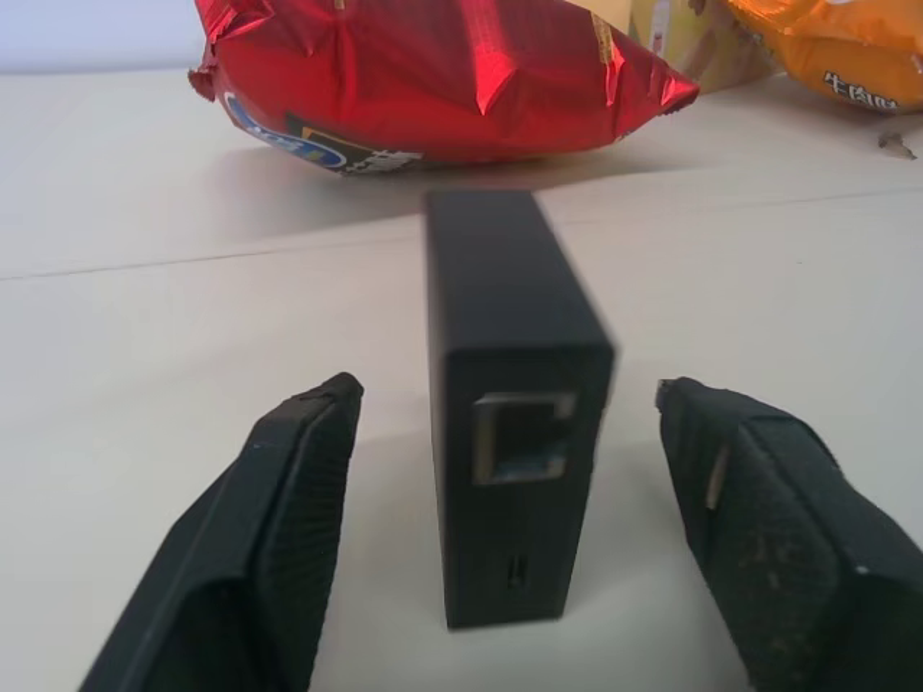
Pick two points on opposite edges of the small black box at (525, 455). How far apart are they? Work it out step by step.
Real span ≈ 7.4 cm
Edges: (516, 190), (531, 622)
Apparent span = √((531 − 516)² + (622 − 190)²) = 432 px
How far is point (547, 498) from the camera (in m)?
0.075
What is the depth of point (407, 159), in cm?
21.8
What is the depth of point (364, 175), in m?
0.251
